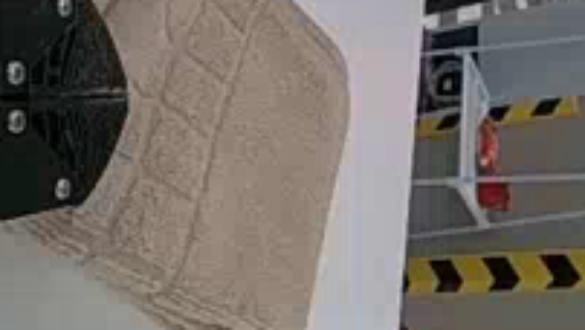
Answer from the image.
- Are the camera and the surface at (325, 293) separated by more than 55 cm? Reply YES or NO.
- NO
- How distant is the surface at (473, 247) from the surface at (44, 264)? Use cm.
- about 206.7 cm
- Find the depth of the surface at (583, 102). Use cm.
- about 223.6 cm
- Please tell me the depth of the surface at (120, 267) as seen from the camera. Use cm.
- about 22.5 cm
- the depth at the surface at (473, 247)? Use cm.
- about 215.5 cm
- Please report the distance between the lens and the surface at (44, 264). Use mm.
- about 228 mm
